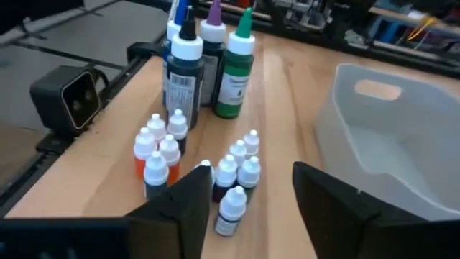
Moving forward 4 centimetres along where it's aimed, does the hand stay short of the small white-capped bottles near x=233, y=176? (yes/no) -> yes
